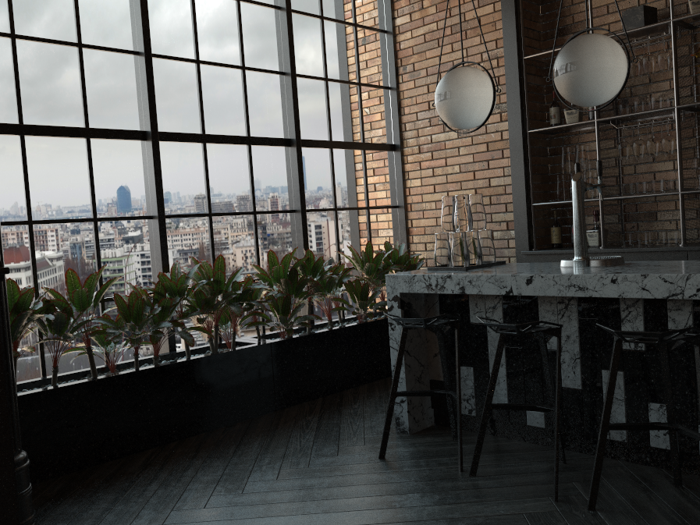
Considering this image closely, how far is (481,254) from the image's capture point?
3919mm

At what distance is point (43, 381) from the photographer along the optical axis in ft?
12.6

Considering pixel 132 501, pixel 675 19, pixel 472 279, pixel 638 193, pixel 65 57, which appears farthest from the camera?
pixel 638 193

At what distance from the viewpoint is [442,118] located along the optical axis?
3.82m

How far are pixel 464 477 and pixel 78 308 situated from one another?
2.21 meters

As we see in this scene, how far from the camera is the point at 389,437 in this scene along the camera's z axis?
151 inches

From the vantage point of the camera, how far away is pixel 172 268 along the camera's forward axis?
14.3ft

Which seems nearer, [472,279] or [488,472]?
[488,472]

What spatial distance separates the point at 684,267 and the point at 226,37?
353cm

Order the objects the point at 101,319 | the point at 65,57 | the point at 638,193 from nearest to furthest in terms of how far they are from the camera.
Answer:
the point at 101,319
the point at 65,57
the point at 638,193

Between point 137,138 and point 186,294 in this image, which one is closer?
point 186,294

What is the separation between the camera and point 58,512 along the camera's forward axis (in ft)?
10.2

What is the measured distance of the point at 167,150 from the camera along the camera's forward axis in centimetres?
470

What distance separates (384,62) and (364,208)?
1.37 metres

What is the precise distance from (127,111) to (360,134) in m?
2.14

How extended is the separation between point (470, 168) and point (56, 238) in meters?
3.24

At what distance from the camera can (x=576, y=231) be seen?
3405 mm

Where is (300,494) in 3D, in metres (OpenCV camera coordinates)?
(-0.22, 1.04, 3.10)

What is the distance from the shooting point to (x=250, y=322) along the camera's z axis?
4708 millimetres

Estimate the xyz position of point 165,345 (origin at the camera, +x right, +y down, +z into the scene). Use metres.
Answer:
(-1.22, 0.55, 4.62)

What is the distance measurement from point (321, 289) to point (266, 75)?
170 centimetres

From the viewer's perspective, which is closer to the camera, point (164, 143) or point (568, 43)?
point (568, 43)

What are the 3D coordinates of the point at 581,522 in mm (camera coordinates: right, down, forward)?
(880, 986, 2615)
